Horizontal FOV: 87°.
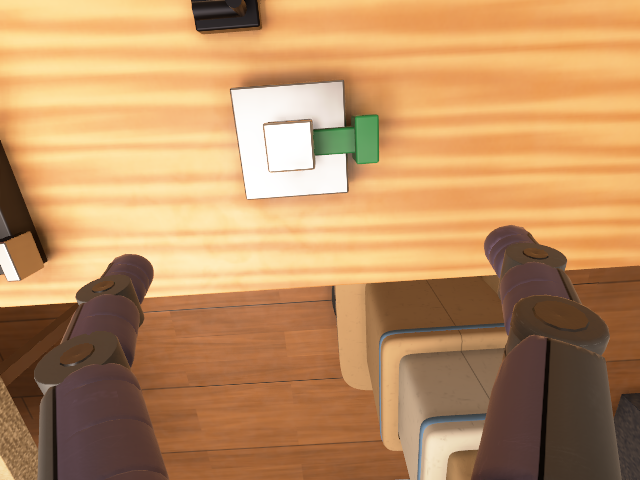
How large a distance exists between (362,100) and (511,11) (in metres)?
0.133

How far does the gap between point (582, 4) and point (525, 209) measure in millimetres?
168

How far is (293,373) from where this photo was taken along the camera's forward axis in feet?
4.408

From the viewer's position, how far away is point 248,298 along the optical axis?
122.0 centimetres

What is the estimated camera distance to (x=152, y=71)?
11.13 inches

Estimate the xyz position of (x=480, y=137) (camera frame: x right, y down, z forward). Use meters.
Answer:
(0.144, -0.092, 0.304)

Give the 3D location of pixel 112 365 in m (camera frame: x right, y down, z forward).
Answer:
(-0.049, 0.030, 0.080)

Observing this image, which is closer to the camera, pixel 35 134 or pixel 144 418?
pixel 144 418

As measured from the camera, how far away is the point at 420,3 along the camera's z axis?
10.51 inches

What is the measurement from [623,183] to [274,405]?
1.395 m

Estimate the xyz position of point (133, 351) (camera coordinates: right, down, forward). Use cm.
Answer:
(-5.3, 3.2, 9.6)

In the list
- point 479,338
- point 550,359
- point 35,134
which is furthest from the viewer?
point 479,338

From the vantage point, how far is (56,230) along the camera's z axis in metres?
0.332

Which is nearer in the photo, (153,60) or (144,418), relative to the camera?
(144,418)

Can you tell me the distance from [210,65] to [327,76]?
0.321 ft

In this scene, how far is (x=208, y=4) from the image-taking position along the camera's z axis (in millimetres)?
250

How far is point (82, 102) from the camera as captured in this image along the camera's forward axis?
0.291m

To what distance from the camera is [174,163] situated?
1.017 feet

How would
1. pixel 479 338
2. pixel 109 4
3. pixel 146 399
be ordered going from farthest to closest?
pixel 146 399, pixel 479 338, pixel 109 4

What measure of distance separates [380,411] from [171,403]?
0.996 metres

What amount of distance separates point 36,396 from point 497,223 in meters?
1.812

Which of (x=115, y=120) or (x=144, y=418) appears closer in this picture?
(x=144, y=418)

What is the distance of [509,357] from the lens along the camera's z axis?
0.075 meters
